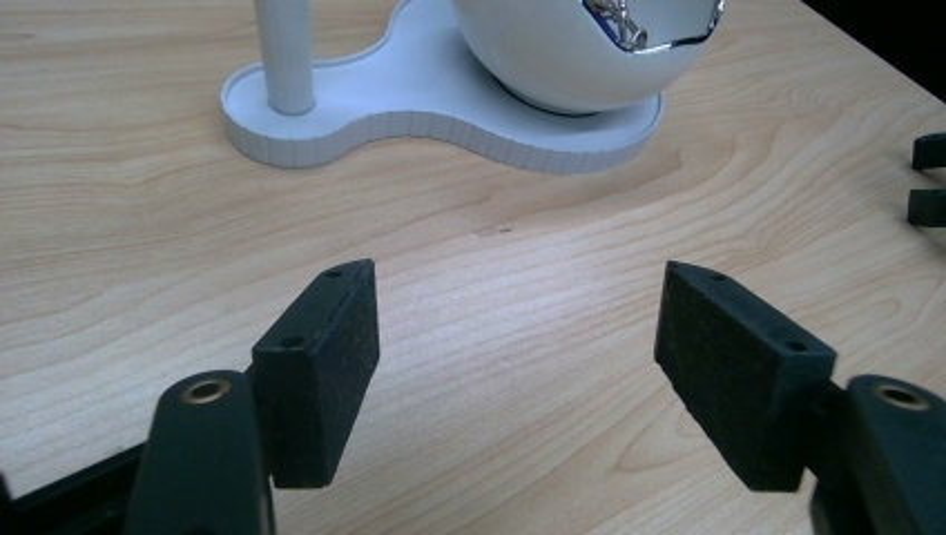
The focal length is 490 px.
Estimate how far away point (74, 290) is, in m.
0.163
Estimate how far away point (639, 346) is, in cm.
20.2
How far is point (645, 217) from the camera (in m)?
0.249
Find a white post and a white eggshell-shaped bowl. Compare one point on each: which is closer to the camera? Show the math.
White post: pixel (284, 23), depth: about 18.3 cm
White eggshell-shaped bowl: pixel (541, 43), depth: about 20.3 cm
Comparison: 18.3 < 20.3
Answer: white post
